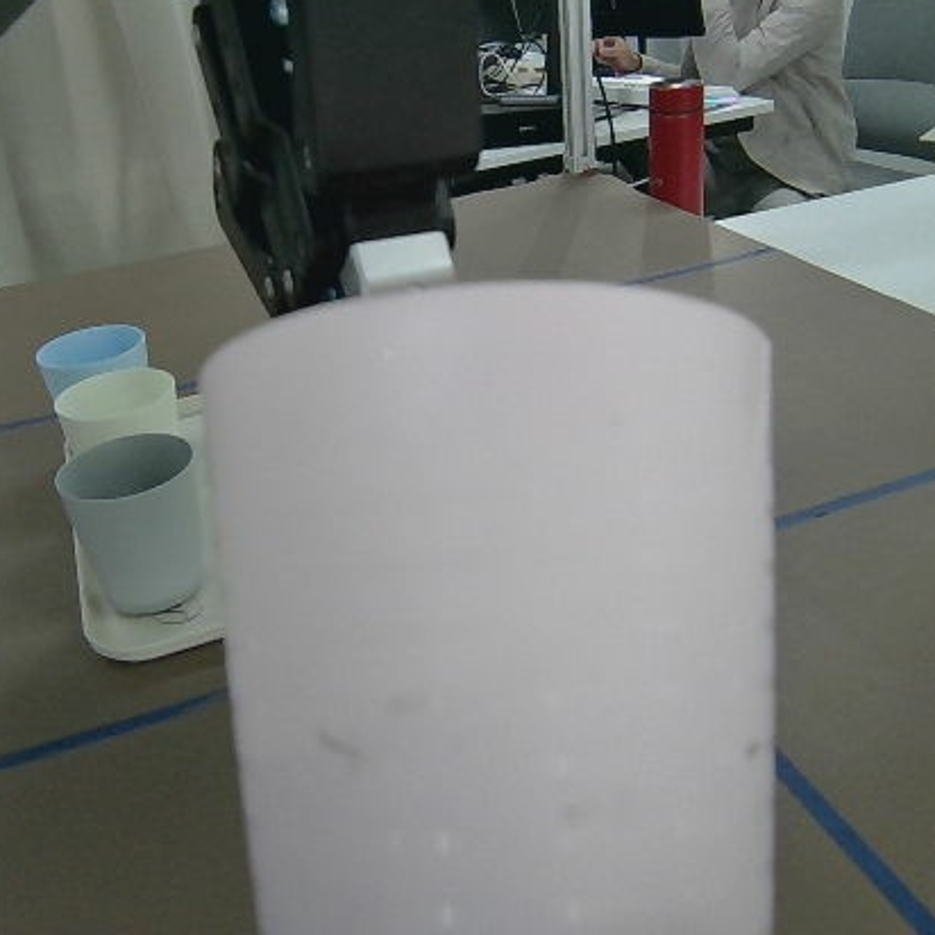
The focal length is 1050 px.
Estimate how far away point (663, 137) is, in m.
1.233
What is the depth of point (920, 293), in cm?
115.7
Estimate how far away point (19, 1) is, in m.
0.290
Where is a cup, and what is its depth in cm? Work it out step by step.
Location: (155, 498)
Edges: (112, 441), (179, 602)
Size in pixels = √((179 - 112)² + (602 - 441)²) = 174 px
Actual size ≈ 10.0 cm
Depth = focal length · actual size / size in pixels = 1050 · 10.0 / 174 = 60.3 cm
